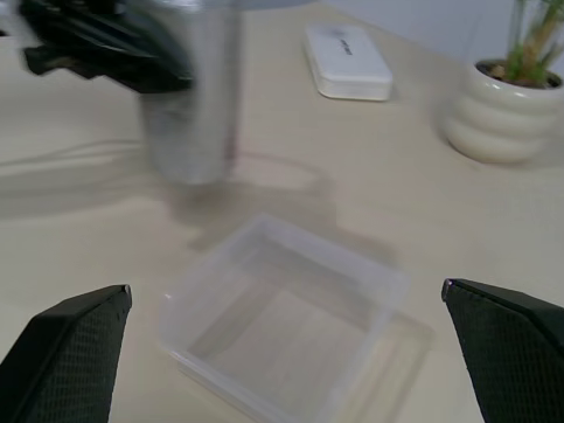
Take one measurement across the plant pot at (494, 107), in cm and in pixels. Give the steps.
Actual span ~ 9.8 cm
Endpoints: (459, 90), (549, 134)
Span in the image = sqrt((549 - 459)**2 + (134 - 90)**2) = 100 px
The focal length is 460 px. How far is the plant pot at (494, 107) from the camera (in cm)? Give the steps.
Depth = focal length * actual span / span in the image = 460 * 9.8 / 100 = 45.1 cm
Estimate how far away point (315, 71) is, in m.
0.595
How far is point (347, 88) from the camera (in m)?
0.561
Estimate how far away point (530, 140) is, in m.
0.459
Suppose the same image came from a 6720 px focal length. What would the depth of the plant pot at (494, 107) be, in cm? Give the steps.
Depth = focal length * actual span / span in the image = 6720 * 9.8 / 100 = 658.6 cm
